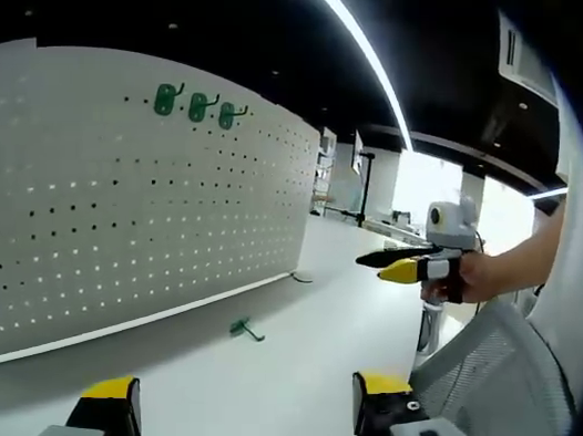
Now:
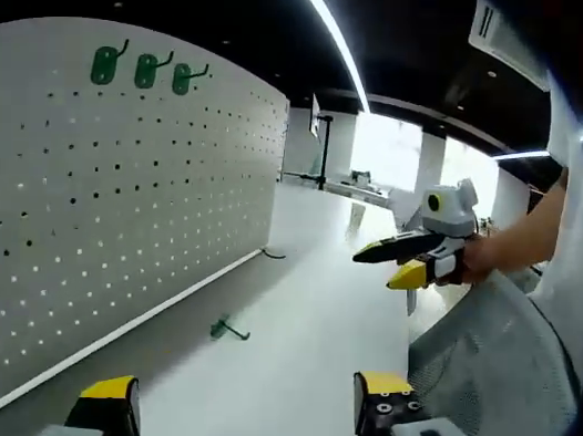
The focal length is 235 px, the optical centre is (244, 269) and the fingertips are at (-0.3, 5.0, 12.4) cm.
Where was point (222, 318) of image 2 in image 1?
[243, 319]
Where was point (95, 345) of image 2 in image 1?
[114, 328]
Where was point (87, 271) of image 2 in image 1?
[118, 263]
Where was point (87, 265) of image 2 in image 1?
[120, 257]
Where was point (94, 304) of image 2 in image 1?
[120, 293]
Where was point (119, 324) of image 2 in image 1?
[139, 315]
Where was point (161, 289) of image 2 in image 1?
[182, 292]
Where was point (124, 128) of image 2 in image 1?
[177, 152]
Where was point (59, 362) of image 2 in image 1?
[79, 334]
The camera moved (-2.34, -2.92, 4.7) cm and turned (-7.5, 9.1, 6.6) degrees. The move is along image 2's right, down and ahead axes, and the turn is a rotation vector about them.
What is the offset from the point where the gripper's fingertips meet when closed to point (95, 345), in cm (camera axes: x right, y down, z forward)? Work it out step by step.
Same point in image 1: (114, 328)
Lens distortion: too large to triangulate
Estimated depth: about 23.8 cm
Right of the camera: about -18.5 cm
Down from the camera: about 9.5 cm
Offset = (right, down, depth) - fingertips = (-18.5, 9.5, 23.8) - (-0.3, 5.0, 12.4) = (-18.2, 4.5, 11.4) cm
If I closed now, would that point be between the fingertips? no
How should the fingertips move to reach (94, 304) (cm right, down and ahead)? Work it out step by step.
Same point in image 1: (120, 293)
Lens distortion: too large to triangulate
Estimated depth: about 22.6 cm
Right of the camera: about -17.0 cm
Down from the camera: about 4.0 cm
Offset = (right, down, depth) - fingertips = (-17.0, 4.0, 22.6) - (-0.3, 5.0, 12.4) = (-16.7, -1.0, 10.2) cm
If I closed now, would that point be between the fingertips? no
